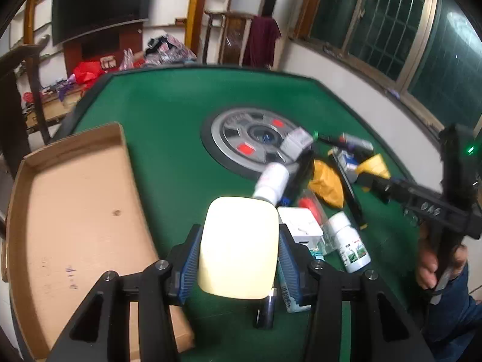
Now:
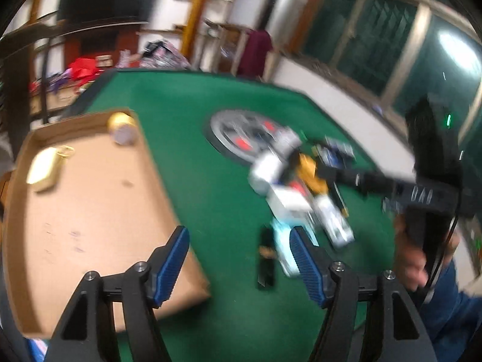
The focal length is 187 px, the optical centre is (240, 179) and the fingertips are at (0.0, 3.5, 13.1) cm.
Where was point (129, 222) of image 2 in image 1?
[118, 255]
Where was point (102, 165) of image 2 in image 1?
[92, 190]
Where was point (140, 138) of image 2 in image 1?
[127, 158]
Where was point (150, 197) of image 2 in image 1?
[135, 228]
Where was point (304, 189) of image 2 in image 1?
[315, 205]
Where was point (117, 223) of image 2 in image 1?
[106, 256]
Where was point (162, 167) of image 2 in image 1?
[154, 186]
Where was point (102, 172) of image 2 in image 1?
[92, 197]
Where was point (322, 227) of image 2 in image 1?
[335, 251]
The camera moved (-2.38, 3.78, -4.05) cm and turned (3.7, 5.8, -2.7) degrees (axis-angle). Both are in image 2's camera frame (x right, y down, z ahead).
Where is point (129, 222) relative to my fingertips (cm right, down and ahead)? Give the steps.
Same point in image 1: (118, 255)
Lens distortion: too large to triangulate
Depth by eye: about 17.7 cm
Right of the camera: about -12.2 cm
Down from the camera: about 4.8 cm
Offset = (right, down, depth) - fingertips = (-12.2, 4.8, 17.7) - (0.0, 3.5, 13.1) = (-12.2, 1.3, 4.6) cm
Between the fingers? no
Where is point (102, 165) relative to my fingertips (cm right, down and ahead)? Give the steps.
Same point in image 1: (92, 190)
Lens distortion: too large to triangulate
Depth by eye: about 20.9 cm
Right of the camera: about -19.4 cm
Down from the camera: about -1.9 cm
Offset = (right, down, depth) - fingertips = (-19.4, -1.9, 20.9) - (0.0, 3.5, 13.1) = (-19.4, -5.4, 7.8) cm
Between the fingers? no
